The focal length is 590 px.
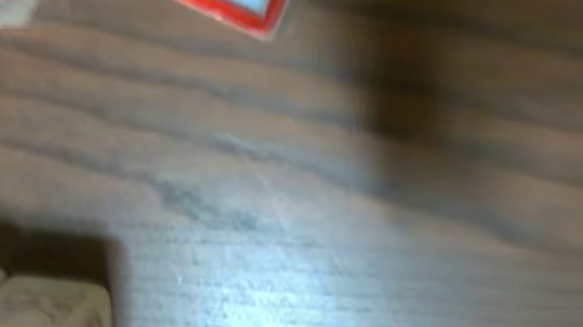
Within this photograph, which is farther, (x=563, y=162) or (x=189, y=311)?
(x=189, y=311)

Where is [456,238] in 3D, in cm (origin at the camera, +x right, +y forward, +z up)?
(4.6, 15.9, -2.1)

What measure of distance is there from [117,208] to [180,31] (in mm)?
52

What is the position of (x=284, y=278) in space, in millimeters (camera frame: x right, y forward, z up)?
(-2, 167, -33)

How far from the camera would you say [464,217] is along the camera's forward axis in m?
0.157

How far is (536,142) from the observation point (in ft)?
0.492

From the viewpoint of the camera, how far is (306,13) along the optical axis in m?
0.149

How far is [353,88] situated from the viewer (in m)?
0.152

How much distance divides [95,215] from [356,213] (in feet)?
0.239

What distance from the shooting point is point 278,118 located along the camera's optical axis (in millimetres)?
156

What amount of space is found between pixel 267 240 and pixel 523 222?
7.1 cm

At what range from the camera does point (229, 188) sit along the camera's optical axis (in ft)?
0.533

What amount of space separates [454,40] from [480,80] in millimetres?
12

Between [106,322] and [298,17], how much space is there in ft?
0.333

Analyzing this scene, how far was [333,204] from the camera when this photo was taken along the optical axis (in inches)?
6.31

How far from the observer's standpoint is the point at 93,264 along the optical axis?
0.173 metres

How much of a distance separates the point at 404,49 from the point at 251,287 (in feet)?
0.257

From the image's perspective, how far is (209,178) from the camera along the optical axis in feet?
0.533

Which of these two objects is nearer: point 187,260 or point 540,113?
point 540,113

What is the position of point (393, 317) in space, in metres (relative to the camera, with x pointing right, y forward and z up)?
(0.030, 0.167, -0.045)
